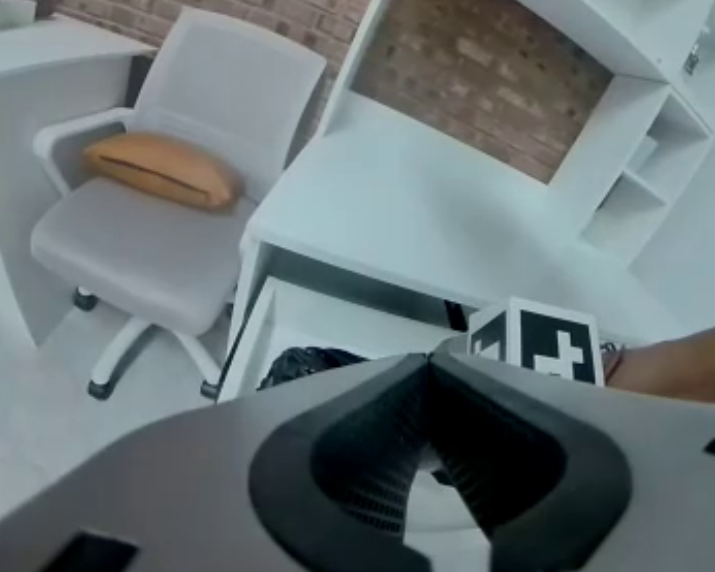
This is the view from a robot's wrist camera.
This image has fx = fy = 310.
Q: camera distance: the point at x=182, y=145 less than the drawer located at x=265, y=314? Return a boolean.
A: False
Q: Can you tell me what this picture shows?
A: It shows a gripper in front of a white desk with an open drawer, next to a pale office chair with an orange-brown cushion on it.
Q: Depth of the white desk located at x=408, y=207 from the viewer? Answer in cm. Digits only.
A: 47.6
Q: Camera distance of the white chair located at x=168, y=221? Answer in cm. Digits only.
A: 67.8
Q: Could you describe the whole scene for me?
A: A gripper is in the foreground, facing a white desk with shelves and an open drawer that has something black inside. To the left is a light-coloured office chair on wheels with an orange-brown cushion, and behind the furniture is a brick-patterned wall. Part of a person's arm comes in from the right, near a black and white patterned block.
